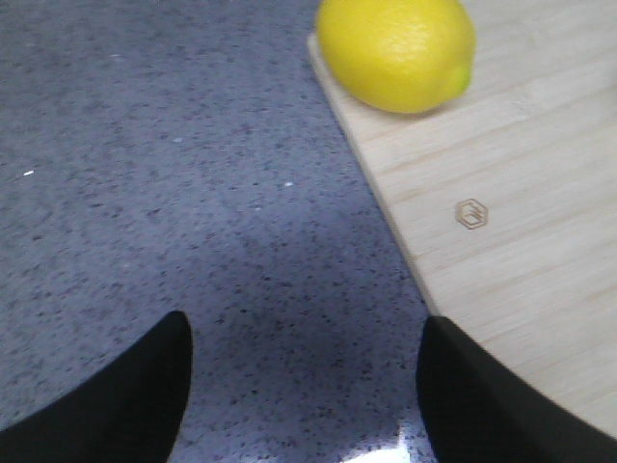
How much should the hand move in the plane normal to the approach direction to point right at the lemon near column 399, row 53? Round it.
4 cm to the right, 6 cm up.
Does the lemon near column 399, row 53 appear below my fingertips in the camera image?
No.
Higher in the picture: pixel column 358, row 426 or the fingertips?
The fingertips.
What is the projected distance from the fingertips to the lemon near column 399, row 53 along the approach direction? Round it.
14 cm.
